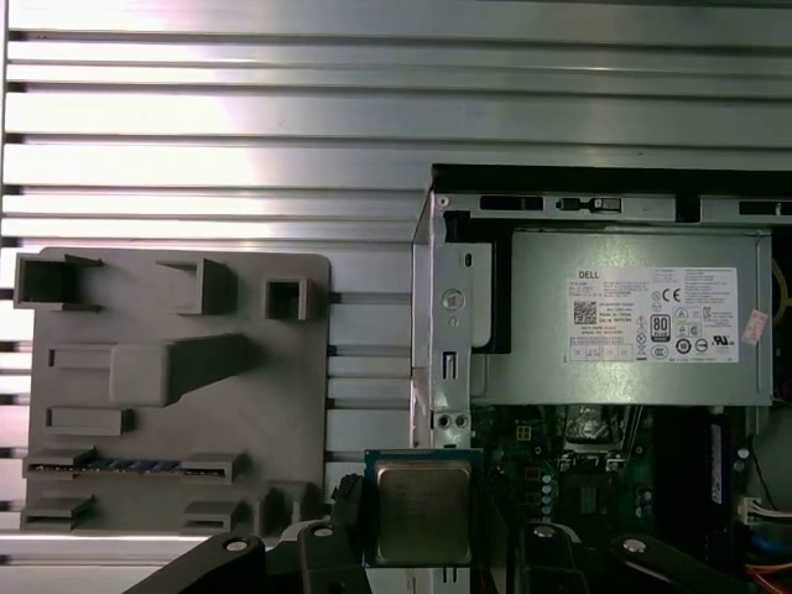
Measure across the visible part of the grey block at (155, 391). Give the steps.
True span ~ 22.1 cm
Edge pixels: (30, 389), (326, 396)
Span in pixels = sqrt((326 - 30)**2 + (396 - 389)**2) = 296 px
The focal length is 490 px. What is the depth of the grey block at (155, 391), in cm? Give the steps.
Depth = focal length * true span / span in pixels = 490 * 22.1 / 296 = 36.6 cm
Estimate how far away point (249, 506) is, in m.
0.36
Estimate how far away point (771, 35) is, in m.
0.38
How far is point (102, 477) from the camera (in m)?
0.36
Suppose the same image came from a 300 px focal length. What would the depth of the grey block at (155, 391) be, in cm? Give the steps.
Depth = focal length * true span / span in pixels = 300 * 22.1 / 296 = 22.4 cm
